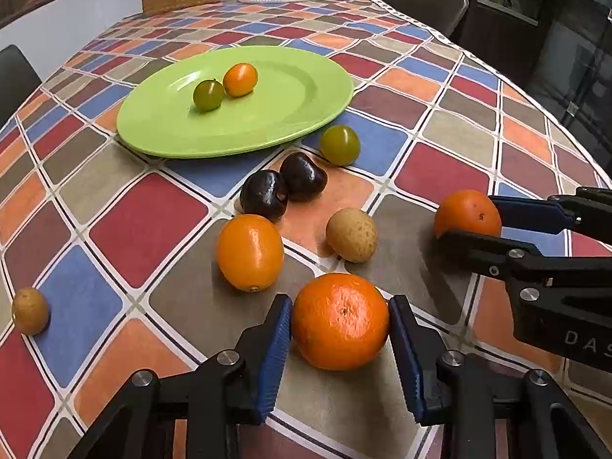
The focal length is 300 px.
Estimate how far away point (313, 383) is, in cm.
11.6
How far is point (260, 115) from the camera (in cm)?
22.8
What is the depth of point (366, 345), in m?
0.099
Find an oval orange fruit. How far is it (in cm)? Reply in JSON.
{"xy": [339, 312], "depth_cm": 10.1}
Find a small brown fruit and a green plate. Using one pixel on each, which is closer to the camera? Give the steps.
Small brown fruit: at (352, 235), depth ≈ 14.4 cm
Green plate: at (301, 91), depth ≈ 25.8 cm
Depths: 14.4 < 25.8
Closer: small brown fruit
